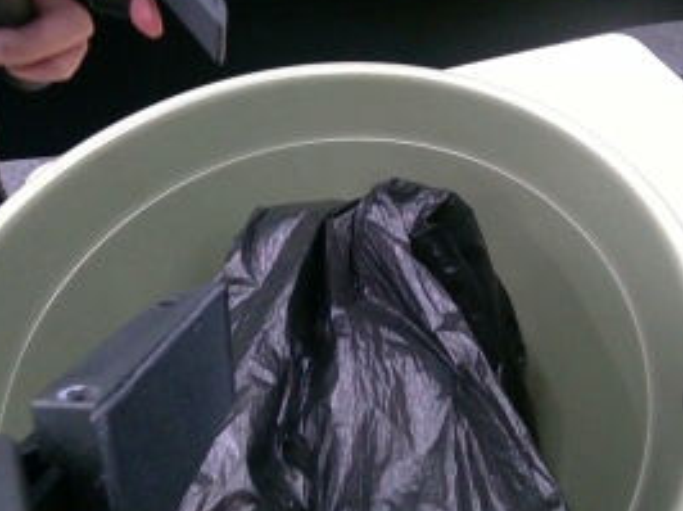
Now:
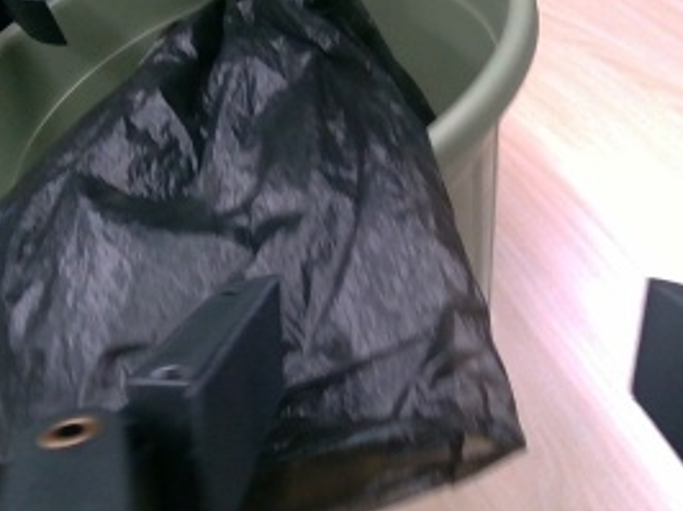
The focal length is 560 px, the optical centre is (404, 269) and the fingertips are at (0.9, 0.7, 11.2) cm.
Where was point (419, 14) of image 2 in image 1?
[526, 218]
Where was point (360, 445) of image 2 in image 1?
out of view
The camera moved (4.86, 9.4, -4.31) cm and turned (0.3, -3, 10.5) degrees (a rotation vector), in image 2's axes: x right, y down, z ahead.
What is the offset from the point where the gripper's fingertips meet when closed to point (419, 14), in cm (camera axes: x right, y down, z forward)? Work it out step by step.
In image 1: (526, 218)
Lens distortion: small
Corrected for the turn = (526, 218) rotated by (-0.3, 3, -10.5) degrees = (546, 196)
Disparity in y = 196 - 14 = 182 px
Pixels from centre = 196 - 269 = -73 px
Depth = (focal length · move down - pixels from centre · move ahead) / disparity = (560 · 9.4 - (-73) · (-4.31)) / 182 = (5264 - 314.63) / 182 = 4949.37 / 182 = 27.2 cm
Right of the camera = (x - centre x) · depth / focal length = (419 - 404) · 27.2 / 560 = 0.7 cm
Down from the camera = (y - centre y) · depth / focal length = (14 - 269) · 27.2 / 560 = -12.4 cm
Offset = (right, down, depth) - fingertips = (0.7, -12.4, 27.2) - (0.9, 0.7, 11.2) = (-0.2, -13.1, 16.0) cm
Would the fingertips close on that exact spot? no
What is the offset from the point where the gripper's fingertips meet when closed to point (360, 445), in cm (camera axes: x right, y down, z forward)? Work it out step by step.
In image 1: out of view, so can't triangulate
Estimated depth ≈ 10.9 cm
Right of the camera = (x - centre x) · depth / focal length = (360 - 404) · 10.9 / 560 = -0.9 cm
Down from the camera = (y - centre y) · depth / focal length = (445 - 269) · 10.9 / 560 = 3.4 cm
Offset = (right, down, depth) - fingertips = (-0.9, 3.4, 10.9) - (0.9, 0.7, 11.2) = (-1.8, 2.7, -0.3) cm
Would the fingertips close on that exact spot? no
